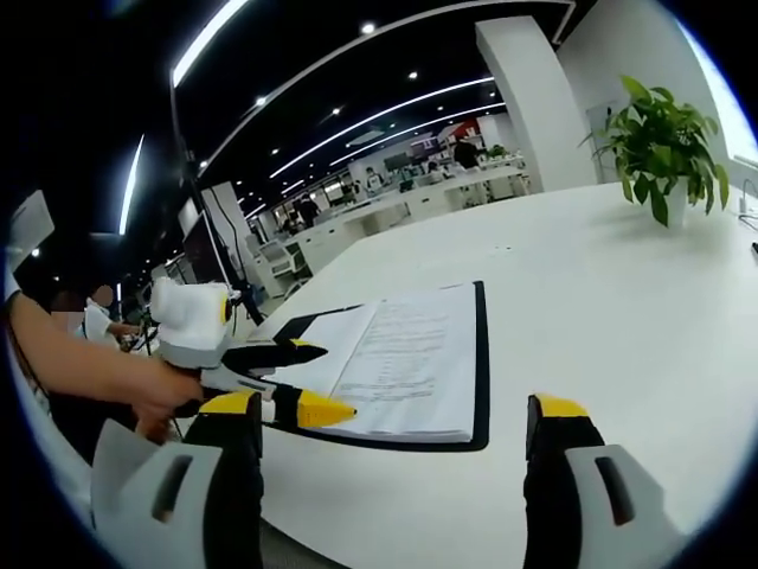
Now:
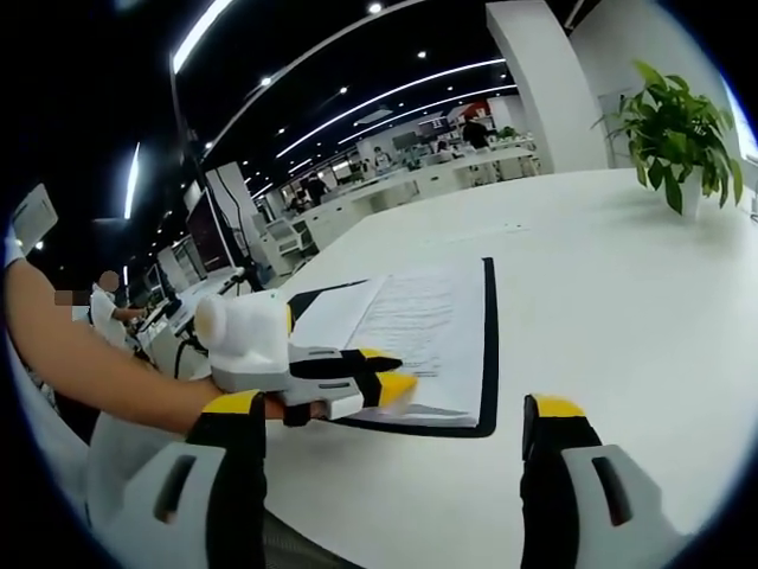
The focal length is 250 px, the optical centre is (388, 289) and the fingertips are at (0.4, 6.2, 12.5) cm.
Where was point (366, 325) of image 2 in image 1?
[362, 349]
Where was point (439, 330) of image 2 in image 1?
[433, 352]
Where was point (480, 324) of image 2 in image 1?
[471, 344]
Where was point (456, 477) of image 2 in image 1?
[453, 488]
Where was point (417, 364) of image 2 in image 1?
[412, 385]
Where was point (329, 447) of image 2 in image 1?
[329, 465]
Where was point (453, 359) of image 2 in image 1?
[447, 379]
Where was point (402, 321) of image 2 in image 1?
[396, 345]
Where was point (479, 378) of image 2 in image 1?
[471, 396]
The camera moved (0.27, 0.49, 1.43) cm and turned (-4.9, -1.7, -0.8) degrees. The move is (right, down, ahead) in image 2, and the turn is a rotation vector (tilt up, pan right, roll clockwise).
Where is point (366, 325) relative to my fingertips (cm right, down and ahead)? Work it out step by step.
Same point in image 1: (362, 349)
Lens distortion: small
Without the rotation = (362, 349) rotated by (4.9, 1.7, 0.8) degrees = (369, 326)
Parallax in x = 369 - 366 = 3 px, too small to triangulate
Estimated depth ≈ 36.6 cm
Right of the camera = (x - centre x) × depth / focal length = (366 - 388) × 36.6 / 250 = -3.2 cm
Down from the camera = (y - centre y) × depth / focal length = (325 - 289) × 36.6 / 250 = 5.3 cm
From the fingertips = (right, down, depth) - fingertips = (-3.2, 5.3, 36.6) - (0.4, 6.2, 12.5) = (-3.6, -0.9, 24.1) cm
Between the fingers? no
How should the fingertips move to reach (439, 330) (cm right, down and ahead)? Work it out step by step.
Same point in image 1: (433, 352)
Lens distortion: small
Without the rotation = (433, 352) rotated by (4.9, 1.7, 0.8) degrees = (439, 331)
Parallax in y = 331 - 330 = 1 px, too small to triangulate
Estimated depth ≈ 29.6 cm
Right of the camera ≈ 6.2 cm
Down from the camera ≈ 4.9 cm
From the fingertips = (right, down, depth) - fingertips = (6.2, 4.9, 29.6) - (0.4, 6.2, 12.5) = (5.8, -1.3, 17.1) cm
Between the fingers? no
